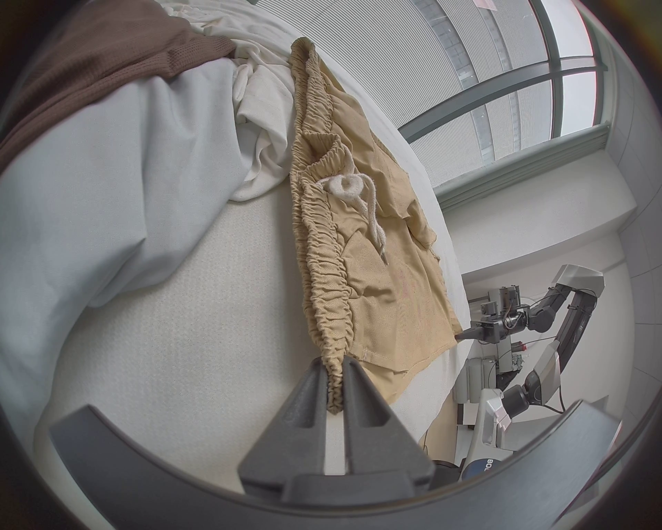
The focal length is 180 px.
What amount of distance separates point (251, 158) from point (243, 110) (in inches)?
1.39

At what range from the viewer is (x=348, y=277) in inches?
4.17

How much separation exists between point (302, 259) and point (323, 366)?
0.06 meters

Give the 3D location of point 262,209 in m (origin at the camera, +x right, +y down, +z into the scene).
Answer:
(-0.049, -0.041, 0.122)

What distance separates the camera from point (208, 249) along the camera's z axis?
88mm

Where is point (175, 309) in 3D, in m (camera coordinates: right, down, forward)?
(-0.075, 0.021, 0.068)

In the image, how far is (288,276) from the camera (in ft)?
0.40

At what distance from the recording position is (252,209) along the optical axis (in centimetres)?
11.7

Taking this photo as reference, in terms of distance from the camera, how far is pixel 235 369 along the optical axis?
0.08 meters

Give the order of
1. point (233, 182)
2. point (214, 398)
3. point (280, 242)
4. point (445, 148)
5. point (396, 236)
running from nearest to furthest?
point (214, 398) < point (233, 182) < point (280, 242) < point (396, 236) < point (445, 148)

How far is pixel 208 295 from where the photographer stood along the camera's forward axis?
0.08m

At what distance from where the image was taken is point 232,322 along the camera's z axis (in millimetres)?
86

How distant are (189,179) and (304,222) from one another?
0.07m

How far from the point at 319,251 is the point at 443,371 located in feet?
1.33

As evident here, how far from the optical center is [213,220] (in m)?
0.09

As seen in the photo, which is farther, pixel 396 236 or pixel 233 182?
pixel 396 236

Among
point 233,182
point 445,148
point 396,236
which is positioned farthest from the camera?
point 445,148

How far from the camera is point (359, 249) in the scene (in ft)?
0.41

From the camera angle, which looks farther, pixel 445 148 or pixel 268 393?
pixel 445 148

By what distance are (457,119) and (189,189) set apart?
169.8 centimetres

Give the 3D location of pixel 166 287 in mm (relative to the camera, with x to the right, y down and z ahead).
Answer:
(-80, 11, 67)

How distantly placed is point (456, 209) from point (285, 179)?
228.8 centimetres
